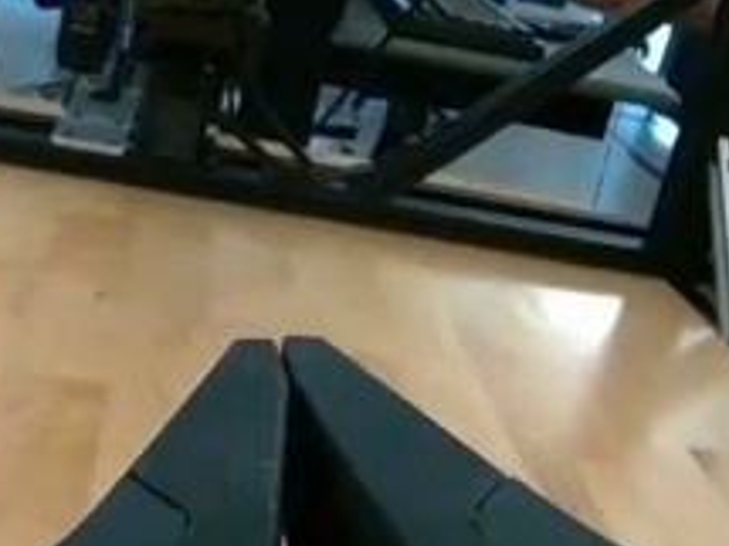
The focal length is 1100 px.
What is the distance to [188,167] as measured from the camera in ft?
2.436

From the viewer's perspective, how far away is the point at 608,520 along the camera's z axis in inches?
18.86

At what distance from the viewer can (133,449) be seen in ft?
1.435

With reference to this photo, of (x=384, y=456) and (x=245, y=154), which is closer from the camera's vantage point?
(x=384, y=456)

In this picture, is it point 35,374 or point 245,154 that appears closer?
point 35,374

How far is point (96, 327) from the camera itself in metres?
0.527

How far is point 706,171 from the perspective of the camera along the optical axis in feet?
2.544

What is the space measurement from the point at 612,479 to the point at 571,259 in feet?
0.989

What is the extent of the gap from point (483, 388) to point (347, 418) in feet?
1.593

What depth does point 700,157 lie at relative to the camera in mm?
777

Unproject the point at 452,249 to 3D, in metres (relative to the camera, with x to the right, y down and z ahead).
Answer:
(0.056, -0.017, 0.761)

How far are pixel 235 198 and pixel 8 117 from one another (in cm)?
17.3

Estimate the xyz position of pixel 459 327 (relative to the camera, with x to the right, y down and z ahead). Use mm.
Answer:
(50, 30, 636)

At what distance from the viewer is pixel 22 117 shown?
0.752m

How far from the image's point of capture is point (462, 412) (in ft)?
1.763

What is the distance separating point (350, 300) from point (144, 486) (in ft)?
1.846

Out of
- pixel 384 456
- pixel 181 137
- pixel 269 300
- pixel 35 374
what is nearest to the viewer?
pixel 384 456

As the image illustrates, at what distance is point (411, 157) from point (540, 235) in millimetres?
103

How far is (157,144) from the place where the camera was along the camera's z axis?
29.40 inches

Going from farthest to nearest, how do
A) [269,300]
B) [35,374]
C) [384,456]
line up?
[269,300], [35,374], [384,456]

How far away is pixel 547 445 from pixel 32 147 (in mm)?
397

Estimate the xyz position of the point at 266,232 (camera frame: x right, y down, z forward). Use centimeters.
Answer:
(-6.5, -2.6, 70.4)
